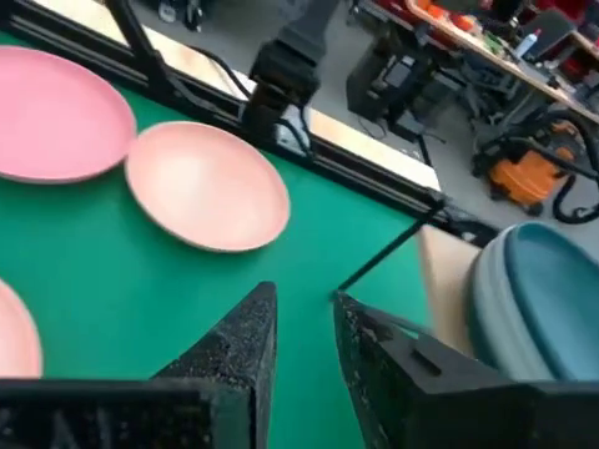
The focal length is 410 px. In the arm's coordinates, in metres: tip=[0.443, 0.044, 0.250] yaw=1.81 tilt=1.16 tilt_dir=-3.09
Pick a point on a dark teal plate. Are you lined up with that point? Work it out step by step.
Dark teal plate: at (595, 336)
Going straight down, the gripper lands: below the image
Offset right in the image ~ 0.275 m
Offset up in the image ~ 0.077 m
Image right, in the arm's axes = (cos(yaw), sin(yaw)) = (cos(1.81), sin(1.81)) = (-0.237, 0.972)
Image up, in the arm's axes = (-sin(yaw), cos(yaw)) = (-0.972, -0.237)
Move = offset right * image right + offset up * image up = 0.275 * (-0.237, 0.972) + 0.077 * (-0.972, -0.237) = (-0.140, 0.249) m
Target = tip + move = (0.443, 0.044) + (-0.140, 0.249) = (0.303, 0.293) m
Length of the move = sqrt((-0.140)**2 + 0.249**2) = 0.286 m
Lined up (within 0.02 m)? 0.286 >= 0.02, so no
